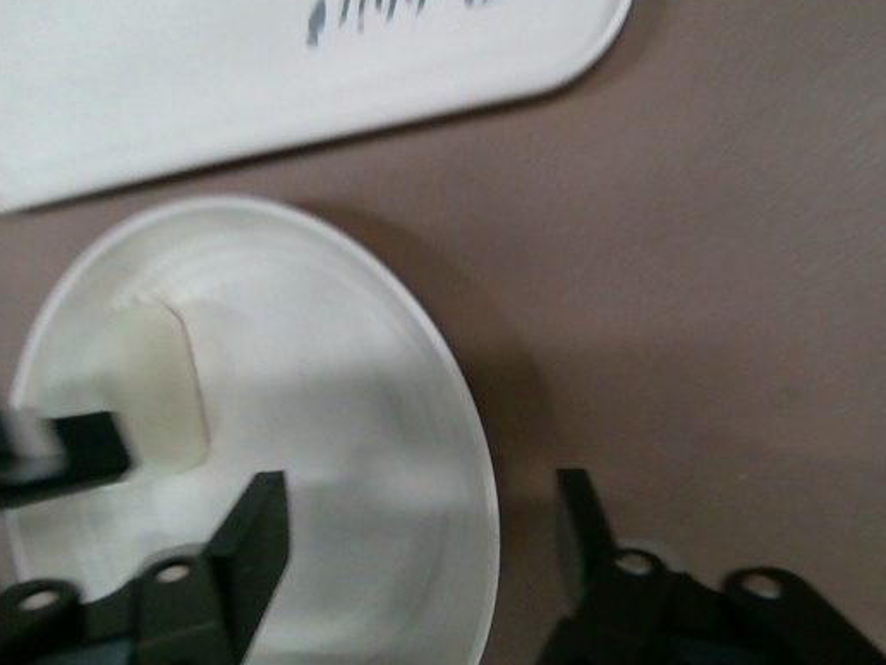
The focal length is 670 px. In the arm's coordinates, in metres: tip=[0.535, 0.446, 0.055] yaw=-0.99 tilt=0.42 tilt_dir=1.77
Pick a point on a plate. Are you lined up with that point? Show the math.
Plate: at (332, 385)
Going straight down, the gripper lands at: (485, 451)
Gap right in the image ≈ -0.056 m
Gap up in the image ≈ 0.017 m
Image right, in the arm's axes = (cos(yaw), sin(yaw)) = (cos(-0.99), sin(-0.99)) = (0.549, -0.836)
Image up, in the arm's axes = (-sin(yaw), cos(yaw)) = (0.836, 0.549)
Move = gap right × image right + gap up × image up = -0.056 × (0.549, -0.836) + 0.017 × (0.836, 0.549) = (-0.017, 0.056) m
Target = tip + move = (0.535, 0.446) + (-0.017, 0.056) = (0.518, 0.502) m
Distance to move = √((-0.017)² + 0.056²) = 0.059 m
Lined up (within 0.02 m)? 0.059 ≥ 0.02, so no
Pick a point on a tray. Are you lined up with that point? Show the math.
Tray: at (153, 7)
Going straight down, the gripper lands at: (485, 451)
Gap right in the image ≈ -0.136 m
Gap up in the image ≈ 0.161 m
Image right, in the arm's axes = (cos(yaw), sin(yaw)) = (cos(-0.99), sin(-0.99)) = (0.549, -0.836)
Image up, in the arm's axes = (-sin(yaw), cos(yaw)) = (0.836, 0.549)
Move = gap right × image right + gap up × image up = -0.136 × (0.549, -0.836) + 0.161 × (0.836, 0.549) = (0.060, 0.202) m
Target = tip + move = (0.535, 0.446) + (0.060, 0.202) = (0.595, 0.648) m
Distance to move = √(0.060² + 0.202²) = 0.211 m
Lined up (within 0.02 m)? 0.211 ≥ 0.02, so no
